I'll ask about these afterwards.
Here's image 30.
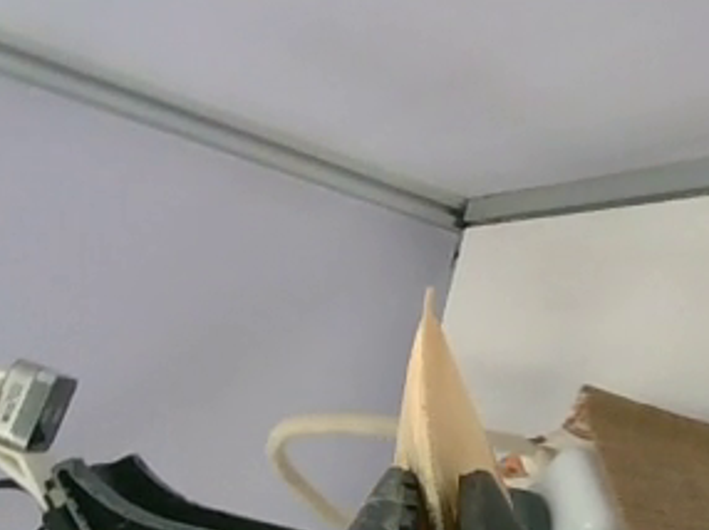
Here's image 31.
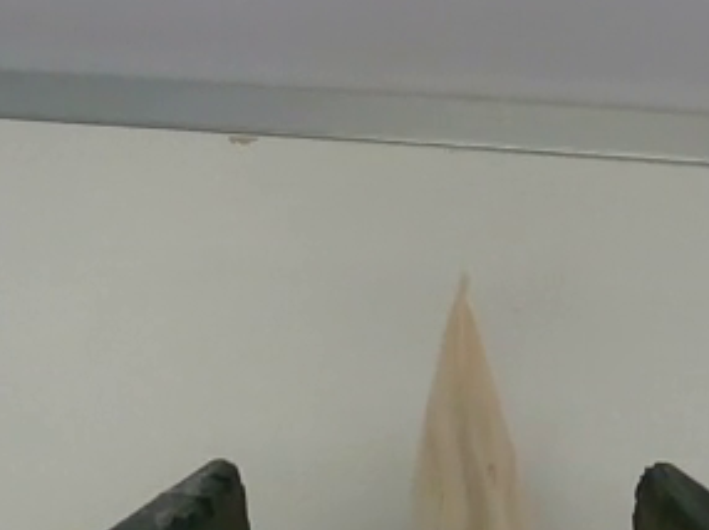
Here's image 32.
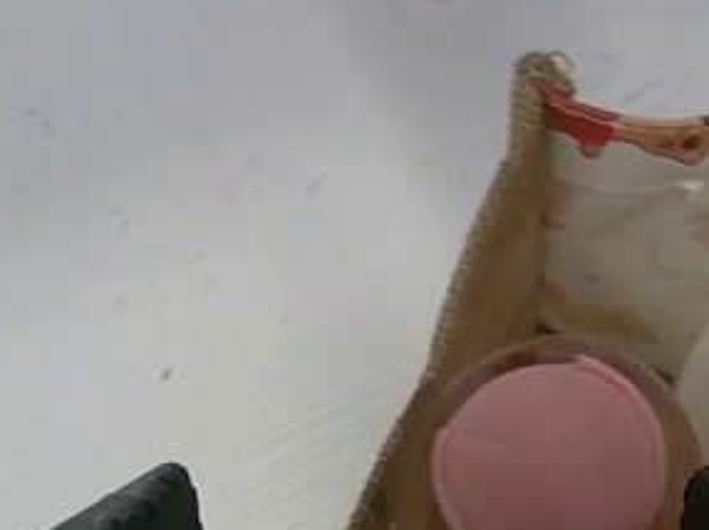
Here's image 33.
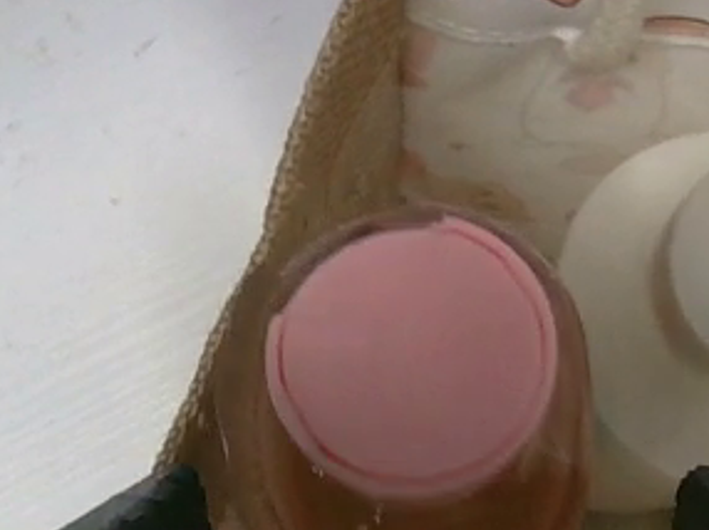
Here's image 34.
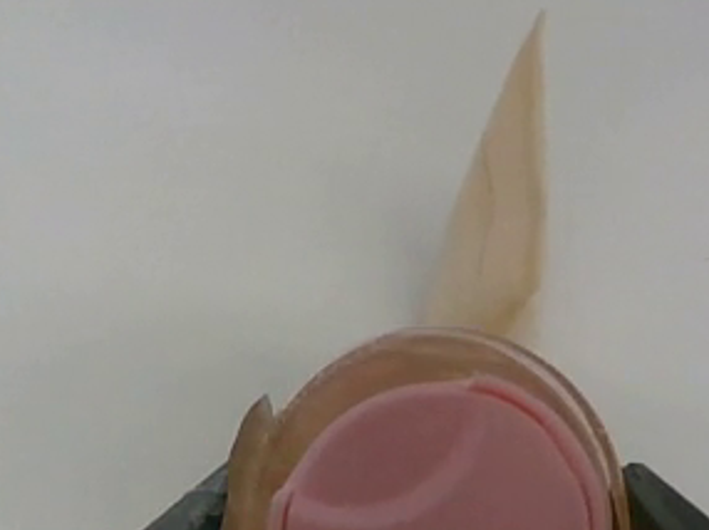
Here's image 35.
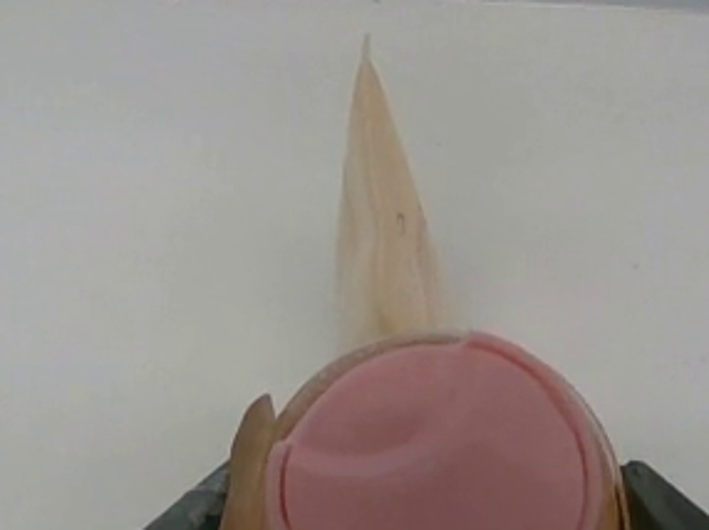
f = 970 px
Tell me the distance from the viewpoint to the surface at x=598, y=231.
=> Roughly 0.312 m.
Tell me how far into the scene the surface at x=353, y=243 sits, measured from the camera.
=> Roughly 0.312 m.
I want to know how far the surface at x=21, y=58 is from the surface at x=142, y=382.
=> Looks like 0.134 m.
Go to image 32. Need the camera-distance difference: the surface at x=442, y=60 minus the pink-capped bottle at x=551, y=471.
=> 0.264 m more distance.
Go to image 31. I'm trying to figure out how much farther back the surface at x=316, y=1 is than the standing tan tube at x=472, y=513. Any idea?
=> Estimated 0.066 m.
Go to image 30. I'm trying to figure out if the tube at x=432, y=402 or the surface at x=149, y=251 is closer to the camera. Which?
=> That would be the tube at x=432, y=402.
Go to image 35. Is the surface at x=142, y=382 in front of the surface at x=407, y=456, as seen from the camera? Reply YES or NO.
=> NO
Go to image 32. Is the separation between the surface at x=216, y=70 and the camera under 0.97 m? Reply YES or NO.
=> YES
